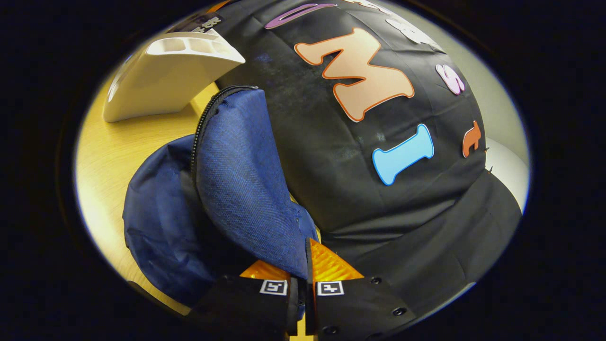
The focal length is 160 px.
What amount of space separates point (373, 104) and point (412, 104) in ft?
0.591

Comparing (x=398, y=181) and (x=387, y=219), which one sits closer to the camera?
(x=398, y=181)

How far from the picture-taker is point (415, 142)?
1.575 feet

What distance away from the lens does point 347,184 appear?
57.1 cm

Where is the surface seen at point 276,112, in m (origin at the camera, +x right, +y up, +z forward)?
(-0.097, 0.247, 0.481)

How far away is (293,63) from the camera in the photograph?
39.0cm

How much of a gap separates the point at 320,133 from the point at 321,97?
0.461 ft

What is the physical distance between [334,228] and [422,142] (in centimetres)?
61.2

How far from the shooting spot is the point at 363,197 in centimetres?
59.4

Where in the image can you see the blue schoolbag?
(236, 190)

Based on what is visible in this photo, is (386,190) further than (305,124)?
Yes

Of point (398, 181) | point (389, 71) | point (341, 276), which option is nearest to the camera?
point (341, 276)

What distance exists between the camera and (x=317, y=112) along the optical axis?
46.8 cm

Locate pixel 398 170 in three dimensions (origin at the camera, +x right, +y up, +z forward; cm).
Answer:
(38.6, 1.8, 53.4)

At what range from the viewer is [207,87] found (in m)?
0.384

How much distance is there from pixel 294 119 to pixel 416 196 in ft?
2.221

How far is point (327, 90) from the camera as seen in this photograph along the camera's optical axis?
42.8cm

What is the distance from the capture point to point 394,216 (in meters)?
0.643
